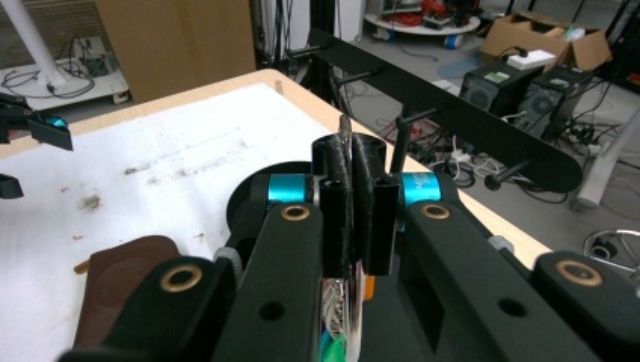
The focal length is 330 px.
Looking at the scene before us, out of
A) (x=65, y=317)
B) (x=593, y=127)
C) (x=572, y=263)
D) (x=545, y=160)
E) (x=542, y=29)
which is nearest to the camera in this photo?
(x=572, y=263)

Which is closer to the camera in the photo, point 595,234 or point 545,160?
point 545,160

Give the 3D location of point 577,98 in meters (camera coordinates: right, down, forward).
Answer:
(1.177, -0.374, 1.487)

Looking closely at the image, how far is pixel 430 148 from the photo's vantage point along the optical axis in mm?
1558

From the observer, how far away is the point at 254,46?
1.952 metres

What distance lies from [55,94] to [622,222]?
2.711 m

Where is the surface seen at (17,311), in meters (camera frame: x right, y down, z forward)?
(-0.277, 0.120, 0.299)

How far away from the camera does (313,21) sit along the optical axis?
1.328m

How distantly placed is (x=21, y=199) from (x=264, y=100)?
375 mm

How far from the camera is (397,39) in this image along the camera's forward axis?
2757mm

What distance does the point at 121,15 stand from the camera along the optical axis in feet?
5.008

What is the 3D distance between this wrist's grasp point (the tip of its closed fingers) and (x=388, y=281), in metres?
0.240

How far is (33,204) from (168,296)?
1.555 feet

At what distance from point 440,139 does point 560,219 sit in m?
0.595

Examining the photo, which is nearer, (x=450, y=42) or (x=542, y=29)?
(x=542, y=29)

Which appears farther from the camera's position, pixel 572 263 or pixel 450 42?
pixel 450 42

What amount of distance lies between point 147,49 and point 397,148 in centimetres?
178.5

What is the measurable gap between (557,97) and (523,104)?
140 mm

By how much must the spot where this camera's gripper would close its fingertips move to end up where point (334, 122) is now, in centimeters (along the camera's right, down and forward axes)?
(1.6, -10.5, 44.7)

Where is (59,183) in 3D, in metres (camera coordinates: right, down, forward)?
(-0.341, 0.004, 0.427)

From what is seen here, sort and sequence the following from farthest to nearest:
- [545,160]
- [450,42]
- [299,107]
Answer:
[450,42] > [299,107] > [545,160]

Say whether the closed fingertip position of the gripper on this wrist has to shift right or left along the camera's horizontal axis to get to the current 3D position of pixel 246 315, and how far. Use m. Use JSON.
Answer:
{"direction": "left", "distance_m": 0.020}

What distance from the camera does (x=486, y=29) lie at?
9.048 ft

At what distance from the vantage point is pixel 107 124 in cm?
55.9

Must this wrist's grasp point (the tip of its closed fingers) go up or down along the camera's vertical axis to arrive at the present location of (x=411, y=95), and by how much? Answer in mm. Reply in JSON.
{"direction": "up", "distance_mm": 69}

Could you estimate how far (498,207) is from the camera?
134.2cm

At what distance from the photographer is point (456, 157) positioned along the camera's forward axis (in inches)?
59.58
